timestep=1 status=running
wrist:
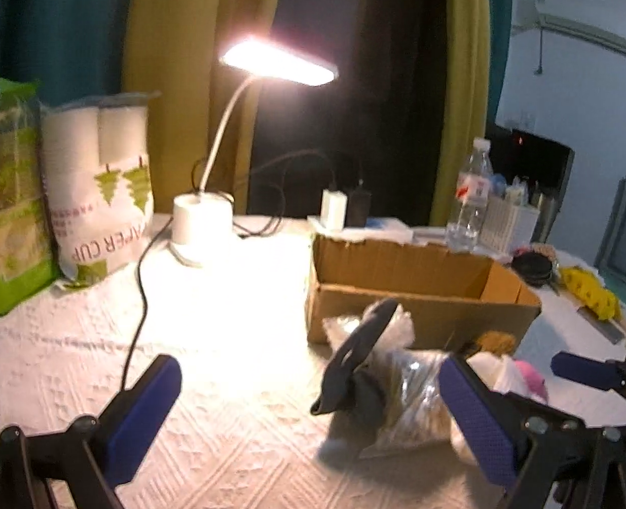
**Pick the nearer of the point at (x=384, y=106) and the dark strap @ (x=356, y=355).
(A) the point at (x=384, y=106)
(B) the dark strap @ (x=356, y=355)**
B

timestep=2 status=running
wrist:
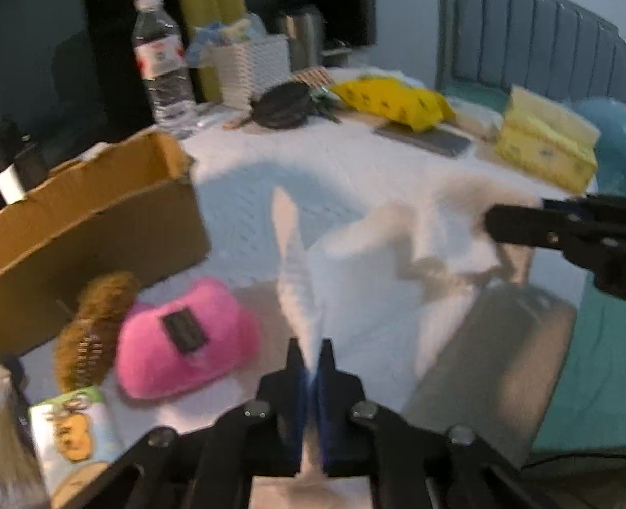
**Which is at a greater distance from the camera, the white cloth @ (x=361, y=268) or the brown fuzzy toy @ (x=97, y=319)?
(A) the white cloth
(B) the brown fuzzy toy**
A

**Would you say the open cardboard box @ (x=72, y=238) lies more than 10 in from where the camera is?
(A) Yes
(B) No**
B

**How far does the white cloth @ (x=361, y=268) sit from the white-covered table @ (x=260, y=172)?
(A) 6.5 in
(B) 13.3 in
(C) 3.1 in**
A

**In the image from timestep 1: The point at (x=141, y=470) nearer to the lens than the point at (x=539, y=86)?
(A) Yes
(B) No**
A

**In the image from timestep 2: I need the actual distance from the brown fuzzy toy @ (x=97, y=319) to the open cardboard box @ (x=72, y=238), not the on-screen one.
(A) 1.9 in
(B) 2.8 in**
A

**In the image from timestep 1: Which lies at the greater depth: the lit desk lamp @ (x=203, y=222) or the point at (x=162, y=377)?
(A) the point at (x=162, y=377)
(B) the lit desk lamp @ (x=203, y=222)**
B

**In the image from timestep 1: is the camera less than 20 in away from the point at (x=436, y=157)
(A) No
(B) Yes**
A

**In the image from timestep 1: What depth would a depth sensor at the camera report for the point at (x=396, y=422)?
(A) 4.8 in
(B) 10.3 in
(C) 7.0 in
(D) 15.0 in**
C

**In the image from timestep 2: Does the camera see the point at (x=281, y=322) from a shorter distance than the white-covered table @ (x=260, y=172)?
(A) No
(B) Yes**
B

